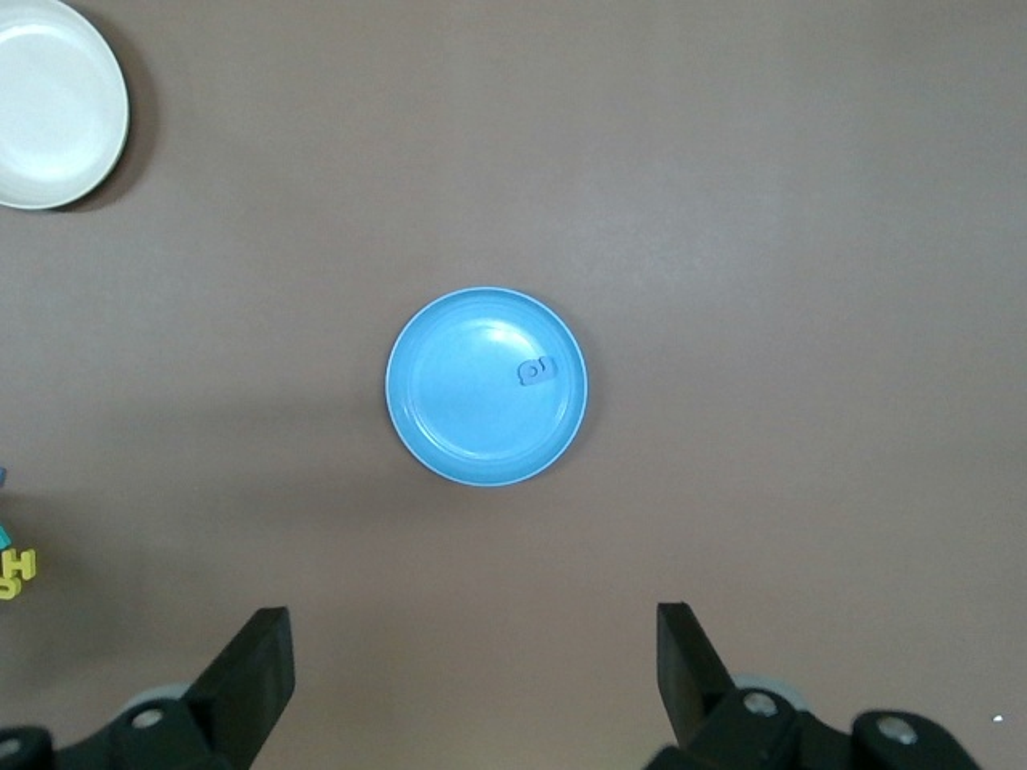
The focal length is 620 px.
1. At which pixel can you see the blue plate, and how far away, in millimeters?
466,403, 628 mm
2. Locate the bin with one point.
No bin in this image.
